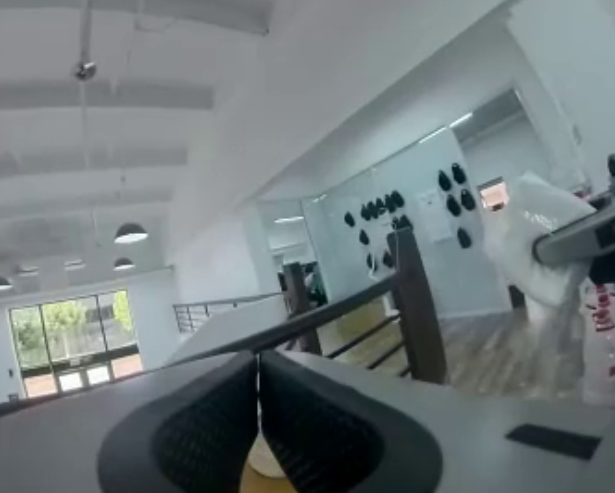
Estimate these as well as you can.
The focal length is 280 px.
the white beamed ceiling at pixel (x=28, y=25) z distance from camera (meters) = 1.15
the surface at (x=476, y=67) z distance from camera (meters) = 1.75
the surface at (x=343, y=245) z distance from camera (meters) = 4.70
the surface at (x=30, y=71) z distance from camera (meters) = 1.59
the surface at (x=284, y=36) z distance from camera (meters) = 2.18
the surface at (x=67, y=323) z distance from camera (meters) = 5.32
